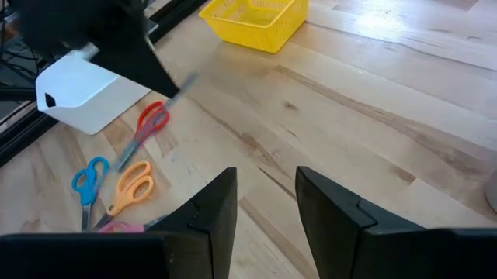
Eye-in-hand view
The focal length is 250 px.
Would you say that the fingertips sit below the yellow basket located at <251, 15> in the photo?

Yes.

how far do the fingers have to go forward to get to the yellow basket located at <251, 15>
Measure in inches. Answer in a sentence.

I'd say 16.0 inches.

